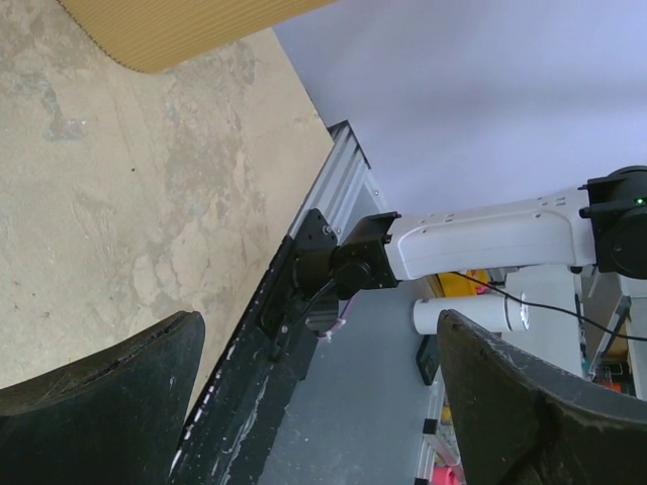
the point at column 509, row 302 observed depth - 76 cm
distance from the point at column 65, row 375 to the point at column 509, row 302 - 78 cm
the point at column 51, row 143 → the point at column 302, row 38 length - 42 cm
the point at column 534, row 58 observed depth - 60 cm
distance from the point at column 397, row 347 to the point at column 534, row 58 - 52 cm
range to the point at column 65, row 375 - 9 cm
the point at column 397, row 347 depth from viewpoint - 79 cm
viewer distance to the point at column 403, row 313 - 83 cm
